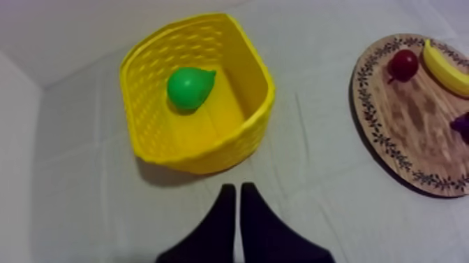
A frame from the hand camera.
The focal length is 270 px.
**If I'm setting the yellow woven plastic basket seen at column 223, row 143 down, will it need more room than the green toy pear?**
Yes.

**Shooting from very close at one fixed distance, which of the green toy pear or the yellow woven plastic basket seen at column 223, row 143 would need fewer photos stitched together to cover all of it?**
The green toy pear.

